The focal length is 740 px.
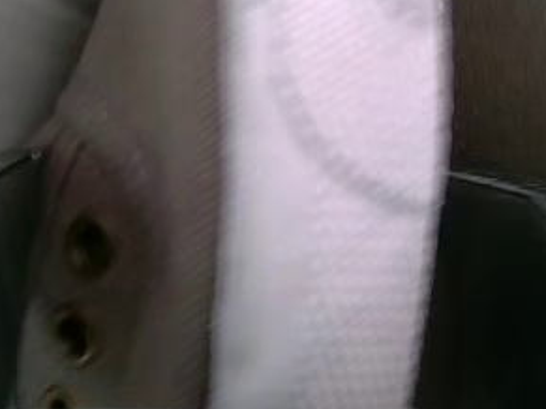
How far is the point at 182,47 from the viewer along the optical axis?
0.078m

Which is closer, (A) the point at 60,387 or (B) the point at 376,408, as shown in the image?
(B) the point at 376,408

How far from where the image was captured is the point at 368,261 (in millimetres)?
67

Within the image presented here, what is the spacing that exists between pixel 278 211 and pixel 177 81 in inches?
0.85

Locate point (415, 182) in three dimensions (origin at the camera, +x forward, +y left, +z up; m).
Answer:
(0.069, -0.013, 0.002)

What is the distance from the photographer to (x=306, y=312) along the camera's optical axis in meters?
0.066

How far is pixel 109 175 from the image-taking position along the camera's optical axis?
0.298 ft

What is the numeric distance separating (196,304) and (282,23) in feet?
0.096

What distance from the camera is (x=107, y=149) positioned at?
3.61 inches

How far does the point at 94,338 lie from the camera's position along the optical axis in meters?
0.093

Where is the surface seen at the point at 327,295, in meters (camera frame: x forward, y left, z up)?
(0.066, -0.005, -0.008)

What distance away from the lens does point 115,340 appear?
90 mm

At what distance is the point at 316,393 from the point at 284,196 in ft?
0.057

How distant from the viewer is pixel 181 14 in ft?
0.259

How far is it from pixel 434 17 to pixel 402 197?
0.018 meters

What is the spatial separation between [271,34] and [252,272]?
0.073ft

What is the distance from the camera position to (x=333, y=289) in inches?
2.61

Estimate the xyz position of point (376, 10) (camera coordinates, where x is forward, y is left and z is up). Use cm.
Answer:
(7.2, -1.0, 1.9)
